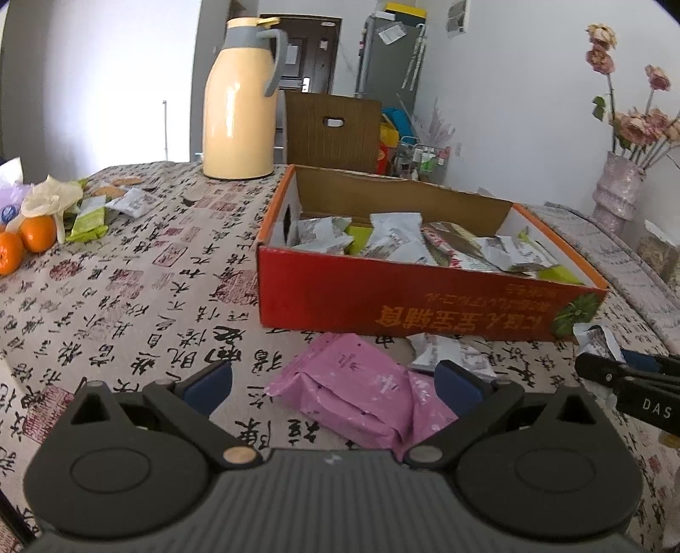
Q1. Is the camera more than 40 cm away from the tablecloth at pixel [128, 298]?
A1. No.

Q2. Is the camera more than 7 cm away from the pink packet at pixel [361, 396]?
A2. Yes.

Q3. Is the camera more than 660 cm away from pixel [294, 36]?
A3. No.

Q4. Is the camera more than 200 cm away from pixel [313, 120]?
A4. No.

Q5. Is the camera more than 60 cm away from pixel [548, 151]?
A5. Yes.

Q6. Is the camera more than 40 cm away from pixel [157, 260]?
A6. No.

